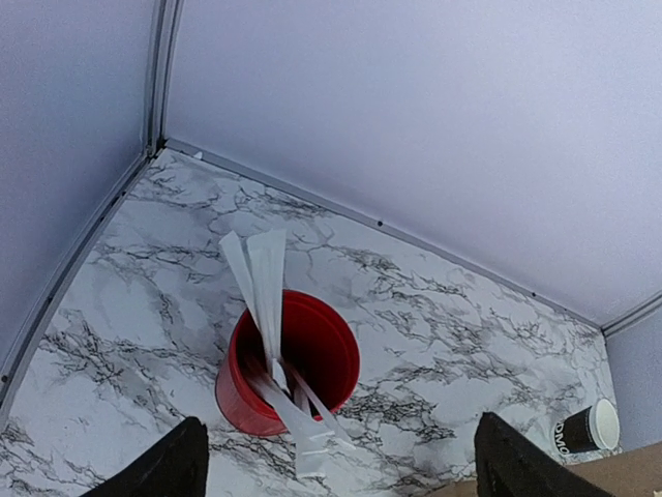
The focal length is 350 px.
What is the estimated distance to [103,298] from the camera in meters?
0.354

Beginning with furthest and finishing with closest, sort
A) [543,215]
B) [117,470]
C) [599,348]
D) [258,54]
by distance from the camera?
[599,348]
[543,215]
[258,54]
[117,470]

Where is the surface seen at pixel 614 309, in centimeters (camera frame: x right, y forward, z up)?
(74.3, 72.4, -14.4)

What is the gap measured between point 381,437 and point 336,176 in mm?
406

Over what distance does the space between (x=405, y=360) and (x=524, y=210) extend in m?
0.340

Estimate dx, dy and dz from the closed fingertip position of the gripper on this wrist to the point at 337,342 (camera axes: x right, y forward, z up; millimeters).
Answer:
(-1, 211, -24)

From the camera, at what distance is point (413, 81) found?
1.408 feet

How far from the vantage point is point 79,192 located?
1.270ft

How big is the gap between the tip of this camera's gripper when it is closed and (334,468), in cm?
32.5

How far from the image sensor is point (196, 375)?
35.6 centimetres

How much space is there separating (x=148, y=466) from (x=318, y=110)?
49.8cm

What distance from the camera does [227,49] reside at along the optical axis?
0.423m

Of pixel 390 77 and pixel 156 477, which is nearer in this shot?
pixel 156 477

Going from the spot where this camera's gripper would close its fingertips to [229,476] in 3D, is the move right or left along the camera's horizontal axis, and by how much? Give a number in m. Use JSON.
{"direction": "left", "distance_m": 0.115}

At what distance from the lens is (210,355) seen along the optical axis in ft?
1.232

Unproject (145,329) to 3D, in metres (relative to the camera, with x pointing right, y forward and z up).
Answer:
(-0.223, 0.358, -0.086)

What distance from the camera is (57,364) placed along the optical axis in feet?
0.948

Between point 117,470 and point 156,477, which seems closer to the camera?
point 156,477

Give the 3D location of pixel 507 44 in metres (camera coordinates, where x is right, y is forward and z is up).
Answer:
(0.220, 0.359, 0.273)

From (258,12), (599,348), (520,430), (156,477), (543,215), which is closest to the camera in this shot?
(156,477)

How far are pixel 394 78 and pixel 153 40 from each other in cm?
35.1

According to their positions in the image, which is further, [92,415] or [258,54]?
[258,54]

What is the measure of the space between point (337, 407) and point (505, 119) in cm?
44.1

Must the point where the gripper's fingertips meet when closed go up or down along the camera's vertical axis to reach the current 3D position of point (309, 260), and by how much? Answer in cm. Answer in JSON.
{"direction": "up", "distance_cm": 4.6}

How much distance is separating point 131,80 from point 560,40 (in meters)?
0.593

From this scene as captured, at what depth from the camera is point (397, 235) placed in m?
0.628

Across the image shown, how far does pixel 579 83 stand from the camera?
0.369m
